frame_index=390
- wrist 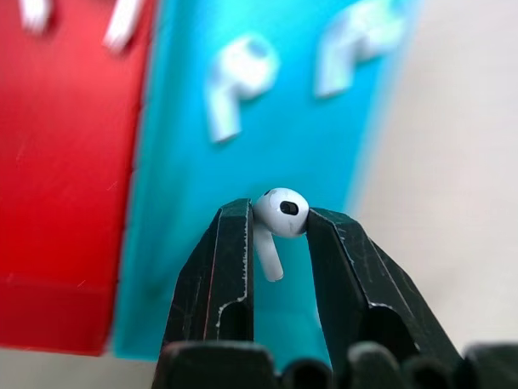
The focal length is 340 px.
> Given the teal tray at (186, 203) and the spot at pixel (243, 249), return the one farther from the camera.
teal tray at (186, 203)
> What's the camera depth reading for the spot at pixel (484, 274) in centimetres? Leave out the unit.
13.0
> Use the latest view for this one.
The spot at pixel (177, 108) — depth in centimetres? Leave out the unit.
9.7
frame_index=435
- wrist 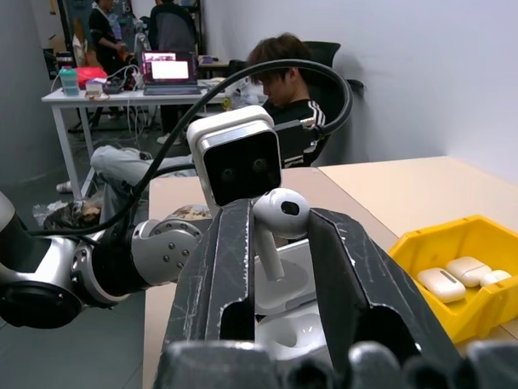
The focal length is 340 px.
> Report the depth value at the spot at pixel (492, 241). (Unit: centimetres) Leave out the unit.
42.8
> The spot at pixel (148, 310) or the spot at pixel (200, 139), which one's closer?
spot at pixel (200, 139)
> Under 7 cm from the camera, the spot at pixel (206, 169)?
no
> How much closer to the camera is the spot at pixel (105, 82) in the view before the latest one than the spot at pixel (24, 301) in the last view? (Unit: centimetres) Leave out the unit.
16.5
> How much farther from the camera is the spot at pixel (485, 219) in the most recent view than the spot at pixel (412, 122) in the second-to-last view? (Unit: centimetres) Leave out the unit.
32.5
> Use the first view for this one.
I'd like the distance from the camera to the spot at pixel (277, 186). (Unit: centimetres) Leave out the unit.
10.9
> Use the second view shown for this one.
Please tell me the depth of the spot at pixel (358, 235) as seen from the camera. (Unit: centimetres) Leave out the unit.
7.6
